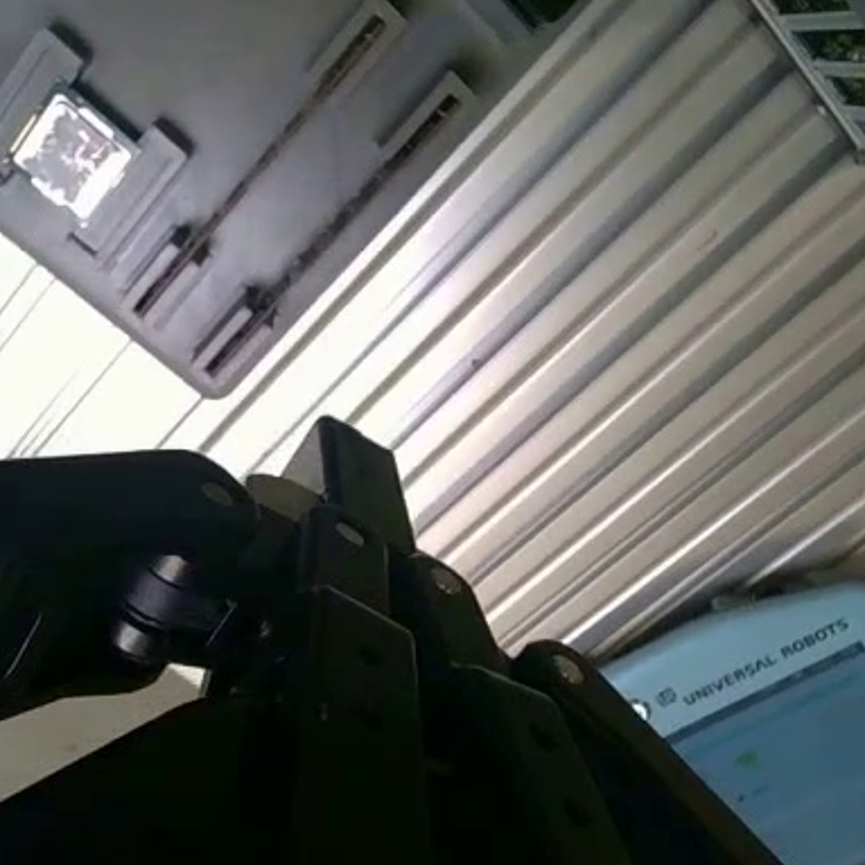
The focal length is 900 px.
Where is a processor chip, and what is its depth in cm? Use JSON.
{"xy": [71, 152], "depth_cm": 32.4}
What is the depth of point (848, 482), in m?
0.404
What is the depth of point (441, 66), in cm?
31.9
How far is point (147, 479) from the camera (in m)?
0.108
